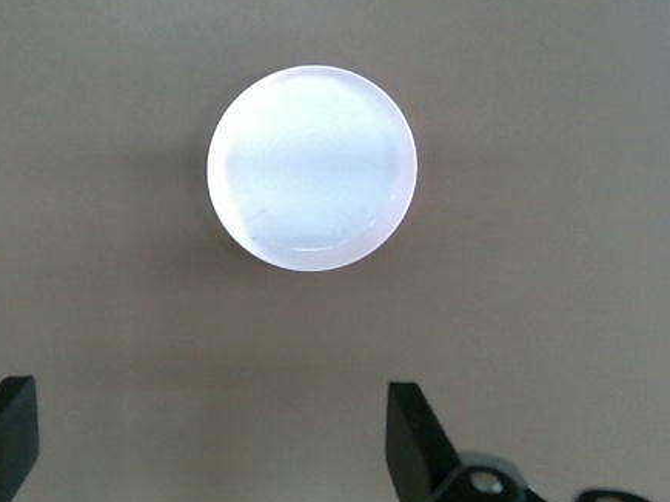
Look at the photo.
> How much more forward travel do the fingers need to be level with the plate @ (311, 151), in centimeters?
38.2
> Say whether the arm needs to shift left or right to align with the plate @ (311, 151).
right
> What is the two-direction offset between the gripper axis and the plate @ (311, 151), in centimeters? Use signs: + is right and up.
6.5, 4.0
